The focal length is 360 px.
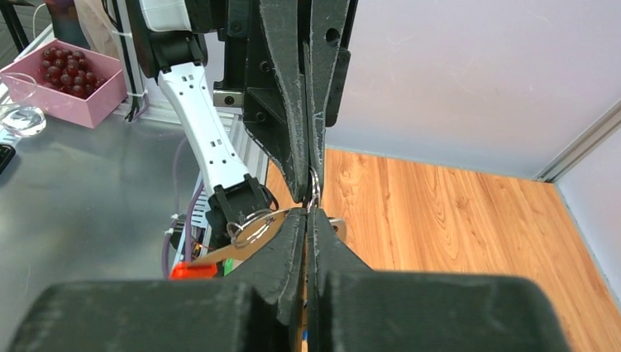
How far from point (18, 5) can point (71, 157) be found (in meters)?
0.98

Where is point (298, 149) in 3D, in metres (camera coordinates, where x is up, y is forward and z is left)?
(0.012, 0.161, 0.005)

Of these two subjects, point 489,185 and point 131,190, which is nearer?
point 131,190

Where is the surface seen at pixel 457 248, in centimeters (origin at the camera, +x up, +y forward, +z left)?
(-14.4, 70.4, -29.1)

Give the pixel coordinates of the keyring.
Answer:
(314,184)

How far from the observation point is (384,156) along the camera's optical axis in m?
0.89

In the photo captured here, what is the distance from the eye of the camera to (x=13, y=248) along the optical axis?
1.751 ft

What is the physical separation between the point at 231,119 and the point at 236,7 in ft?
2.09

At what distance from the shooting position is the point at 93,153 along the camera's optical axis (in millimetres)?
669

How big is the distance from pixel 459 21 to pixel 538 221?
479 millimetres

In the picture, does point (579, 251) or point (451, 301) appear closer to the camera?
point (451, 301)

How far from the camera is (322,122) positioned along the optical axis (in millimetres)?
166

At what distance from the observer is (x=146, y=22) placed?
0.47m

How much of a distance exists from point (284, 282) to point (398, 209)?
0.69 m

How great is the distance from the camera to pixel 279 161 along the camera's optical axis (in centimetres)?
19.1

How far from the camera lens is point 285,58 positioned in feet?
0.55

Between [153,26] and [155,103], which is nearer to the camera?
[153,26]

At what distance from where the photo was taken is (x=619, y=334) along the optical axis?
2.151 feet
